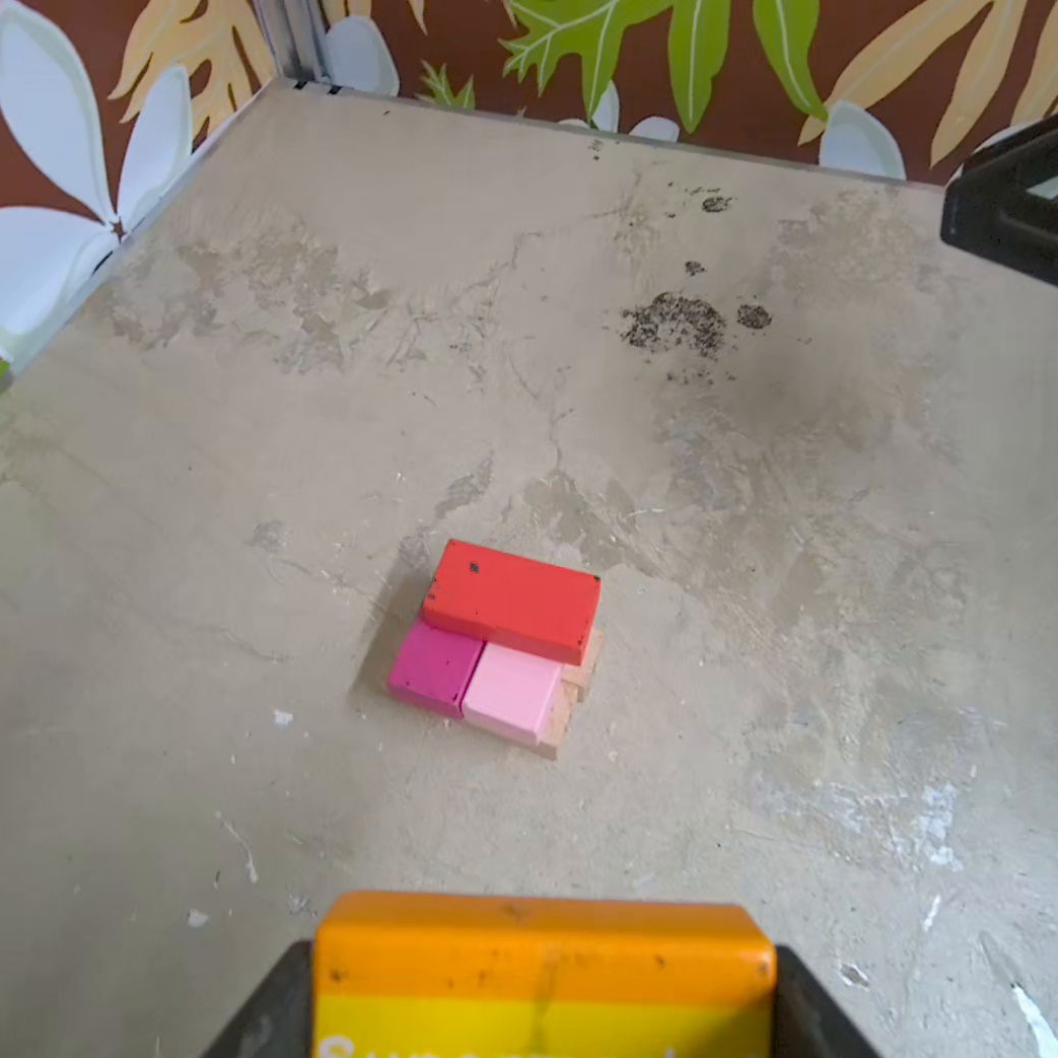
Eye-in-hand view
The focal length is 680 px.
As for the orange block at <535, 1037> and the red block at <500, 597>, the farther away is the red block.
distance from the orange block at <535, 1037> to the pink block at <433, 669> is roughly 174 mm
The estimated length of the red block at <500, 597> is 59 mm.
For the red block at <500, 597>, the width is 31 mm.
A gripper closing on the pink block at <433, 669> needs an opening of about 29 mm.
